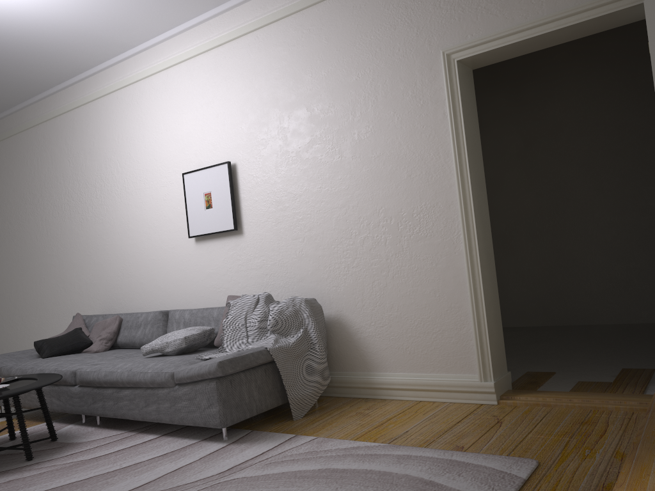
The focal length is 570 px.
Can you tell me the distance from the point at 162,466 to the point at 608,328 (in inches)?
189

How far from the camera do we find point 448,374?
3701 mm

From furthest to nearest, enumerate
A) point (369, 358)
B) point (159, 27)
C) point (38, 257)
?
point (38, 257), point (159, 27), point (369, 358)

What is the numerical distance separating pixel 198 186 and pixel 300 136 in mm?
1128

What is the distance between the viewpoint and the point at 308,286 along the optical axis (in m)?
4.33

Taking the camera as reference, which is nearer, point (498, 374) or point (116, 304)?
point (498, 374)

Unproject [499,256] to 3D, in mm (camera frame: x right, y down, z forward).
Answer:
(1833, 129, 6937)

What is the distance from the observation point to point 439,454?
2728 mm

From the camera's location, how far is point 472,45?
3515 millimetres

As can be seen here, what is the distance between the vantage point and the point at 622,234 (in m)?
6.17

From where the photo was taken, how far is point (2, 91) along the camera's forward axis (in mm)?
6066

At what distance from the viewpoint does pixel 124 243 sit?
559 cm

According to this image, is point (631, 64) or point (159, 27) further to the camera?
point (631, 64)

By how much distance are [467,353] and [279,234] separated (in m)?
1.74

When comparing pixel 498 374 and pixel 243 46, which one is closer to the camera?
pixel 498 374

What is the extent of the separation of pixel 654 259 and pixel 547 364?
231cm

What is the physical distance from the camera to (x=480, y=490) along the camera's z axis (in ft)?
7.48

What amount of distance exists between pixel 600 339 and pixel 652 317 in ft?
3.38

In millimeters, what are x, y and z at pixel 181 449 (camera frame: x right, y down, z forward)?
(-969, 1174, 3267)

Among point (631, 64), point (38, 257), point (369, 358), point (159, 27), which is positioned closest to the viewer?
point (369, 358)

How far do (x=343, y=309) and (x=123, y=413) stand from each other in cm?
164

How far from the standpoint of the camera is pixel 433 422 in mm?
3292

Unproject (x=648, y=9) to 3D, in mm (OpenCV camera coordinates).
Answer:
(1540, -1222, 2921)
